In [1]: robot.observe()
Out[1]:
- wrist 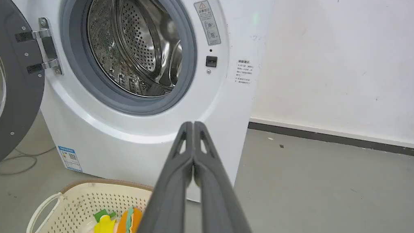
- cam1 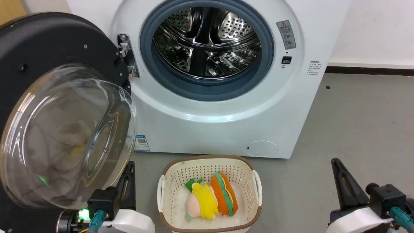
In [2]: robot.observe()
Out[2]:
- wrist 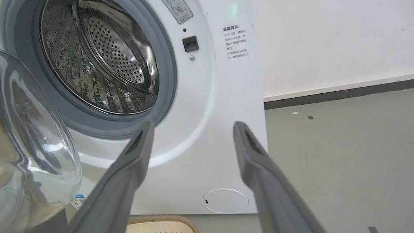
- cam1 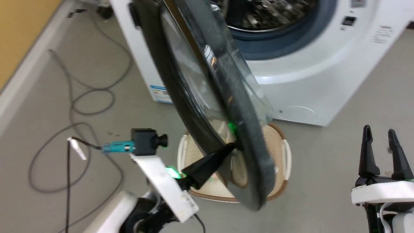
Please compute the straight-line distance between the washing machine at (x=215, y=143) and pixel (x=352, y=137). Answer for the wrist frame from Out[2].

Around 0.564 m, point to point.

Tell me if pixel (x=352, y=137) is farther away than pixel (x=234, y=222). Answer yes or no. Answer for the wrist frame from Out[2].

yes

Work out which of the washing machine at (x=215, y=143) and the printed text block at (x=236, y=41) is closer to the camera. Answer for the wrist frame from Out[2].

The printed text block is nearer the lens.

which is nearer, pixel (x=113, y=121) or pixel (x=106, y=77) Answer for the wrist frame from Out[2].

Pixel (x=113, y=121) sits closer.

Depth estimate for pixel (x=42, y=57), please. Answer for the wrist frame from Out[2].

It's about 0.405 m away.

